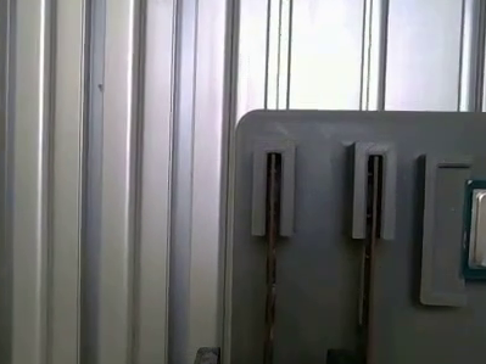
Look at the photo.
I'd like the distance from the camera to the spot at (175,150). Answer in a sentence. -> In this image, the depth of the spot at (175,150) is roughly 205 mm.
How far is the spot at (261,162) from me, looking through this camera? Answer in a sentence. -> The distance from the camera to the spot at (261,162) comes out to 174 mm.
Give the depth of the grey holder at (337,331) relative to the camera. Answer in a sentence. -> Relative to the camera, the grey holder at (337,331) sits at a depth of 191 mm.
